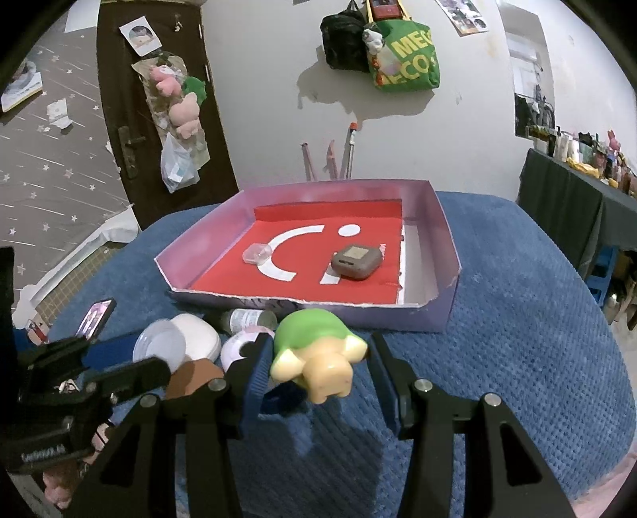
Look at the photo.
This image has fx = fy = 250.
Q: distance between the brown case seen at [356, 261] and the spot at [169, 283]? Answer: Around 9 in.
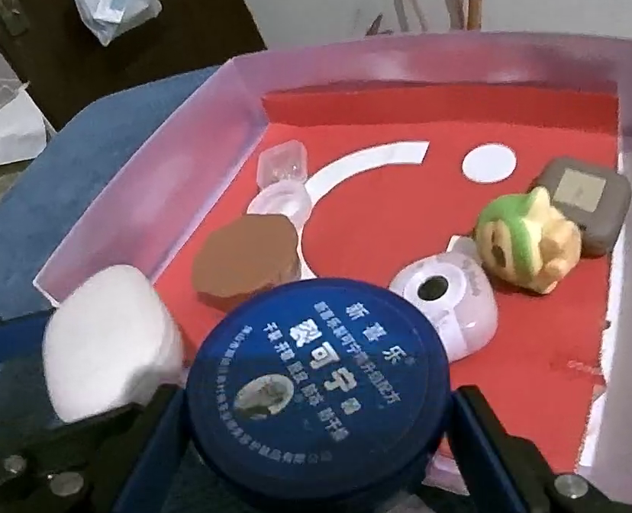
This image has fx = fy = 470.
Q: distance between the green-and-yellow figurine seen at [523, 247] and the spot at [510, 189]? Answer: Around 3 in.
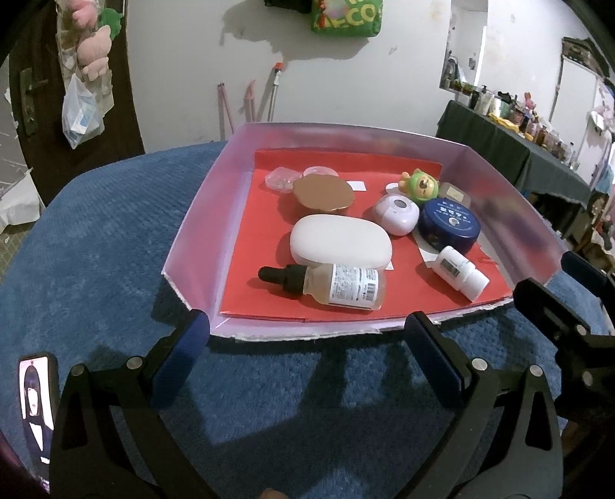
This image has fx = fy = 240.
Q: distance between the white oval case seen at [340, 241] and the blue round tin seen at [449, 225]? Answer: Around 4 in.
